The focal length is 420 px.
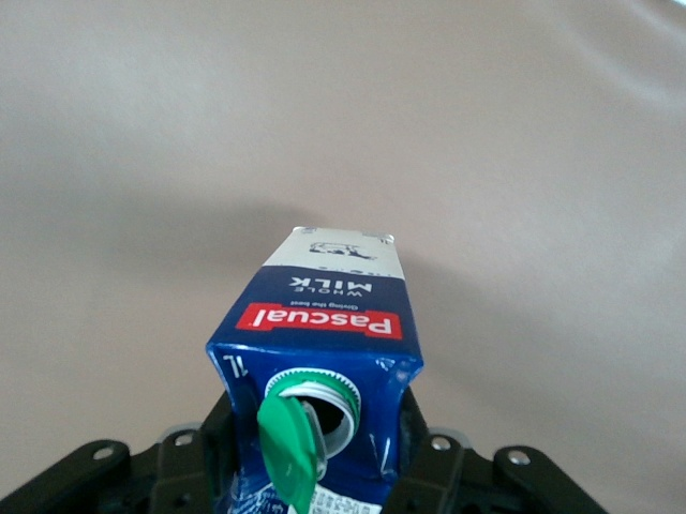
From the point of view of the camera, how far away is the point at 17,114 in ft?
1.368

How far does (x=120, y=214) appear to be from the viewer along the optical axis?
43.6 cm

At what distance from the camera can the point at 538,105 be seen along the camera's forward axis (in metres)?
0.424

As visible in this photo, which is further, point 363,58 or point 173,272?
point 173,272

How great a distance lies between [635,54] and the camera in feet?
1.371

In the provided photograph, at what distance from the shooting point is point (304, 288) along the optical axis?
0.174 meters

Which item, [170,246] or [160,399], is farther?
[160,399]

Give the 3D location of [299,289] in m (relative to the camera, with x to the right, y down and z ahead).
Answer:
(-0.019, 0.012, 0.172)

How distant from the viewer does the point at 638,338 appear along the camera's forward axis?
0.469m

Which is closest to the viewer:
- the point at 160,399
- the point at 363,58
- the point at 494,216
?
the point at 363,58

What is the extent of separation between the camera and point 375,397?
0.132 meters

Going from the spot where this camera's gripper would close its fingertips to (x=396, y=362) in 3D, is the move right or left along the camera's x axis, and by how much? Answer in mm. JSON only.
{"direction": "right", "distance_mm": 26}

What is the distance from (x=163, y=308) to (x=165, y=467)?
386mm

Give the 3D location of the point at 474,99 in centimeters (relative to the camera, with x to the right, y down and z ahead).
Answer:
(13.0, -16.6, 42.2)

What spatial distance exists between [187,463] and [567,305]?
0.458m

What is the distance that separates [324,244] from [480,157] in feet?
0.875

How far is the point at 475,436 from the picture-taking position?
19.09 inches

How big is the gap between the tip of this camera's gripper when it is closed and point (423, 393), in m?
0.337

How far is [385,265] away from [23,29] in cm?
44.8

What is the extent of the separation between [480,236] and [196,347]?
0.335m

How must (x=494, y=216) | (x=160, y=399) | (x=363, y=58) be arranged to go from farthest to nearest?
(x=160, y=399), (x=494, y=216), (x=363, y=58)

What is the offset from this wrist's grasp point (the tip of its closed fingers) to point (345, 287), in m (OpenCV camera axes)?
(0.010, -0.051, 0.016)

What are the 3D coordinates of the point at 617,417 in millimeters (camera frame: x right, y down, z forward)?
(320, 183, 485)

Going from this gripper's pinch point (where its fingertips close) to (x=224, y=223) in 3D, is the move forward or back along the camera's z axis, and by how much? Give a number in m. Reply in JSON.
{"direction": "forward", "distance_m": 0.275}

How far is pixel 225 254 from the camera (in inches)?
17.51

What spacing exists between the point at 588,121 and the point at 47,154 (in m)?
0.561
